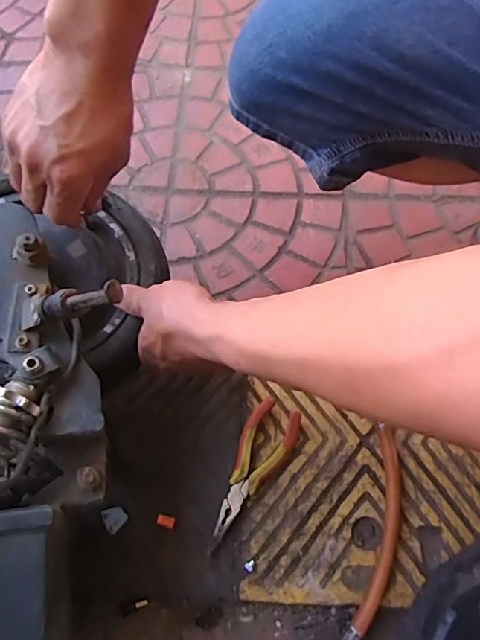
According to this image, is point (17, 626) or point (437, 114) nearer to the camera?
point (17, 626)

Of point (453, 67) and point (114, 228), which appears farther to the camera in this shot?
point (114, 228)

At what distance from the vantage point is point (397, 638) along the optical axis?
445 mm

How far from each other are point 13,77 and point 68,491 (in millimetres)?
710

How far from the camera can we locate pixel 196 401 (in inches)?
20.76

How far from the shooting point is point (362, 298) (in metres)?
0.248

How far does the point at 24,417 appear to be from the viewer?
1.142ft

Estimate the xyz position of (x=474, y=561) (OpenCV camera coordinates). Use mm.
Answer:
(202, 208, 410)

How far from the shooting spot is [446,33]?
0.363 metres

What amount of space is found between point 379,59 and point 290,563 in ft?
1.483

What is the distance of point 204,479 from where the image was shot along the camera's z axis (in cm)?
48.3

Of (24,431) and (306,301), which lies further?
(24,431)

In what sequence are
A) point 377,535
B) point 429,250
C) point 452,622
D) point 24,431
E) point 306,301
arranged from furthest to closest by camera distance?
point 429,250
point 377,535
point 452,622
point 24,431
point 306,301

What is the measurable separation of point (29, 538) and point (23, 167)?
10.53 inches

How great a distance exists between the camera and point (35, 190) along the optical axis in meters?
0.386

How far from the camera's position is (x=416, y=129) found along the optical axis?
15.50 inches

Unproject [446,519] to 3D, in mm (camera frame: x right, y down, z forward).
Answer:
(201, 194, 466)

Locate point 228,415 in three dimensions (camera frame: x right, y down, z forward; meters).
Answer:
(-0.013, 0.103, 0.517)

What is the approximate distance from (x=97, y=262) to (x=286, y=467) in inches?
10.76

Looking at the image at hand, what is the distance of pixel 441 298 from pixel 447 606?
0.332 metres

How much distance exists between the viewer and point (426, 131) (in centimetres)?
39.0

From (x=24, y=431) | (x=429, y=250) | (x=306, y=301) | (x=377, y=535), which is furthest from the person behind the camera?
(x=429, y=250)

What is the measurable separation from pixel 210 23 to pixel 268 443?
0.739 meters
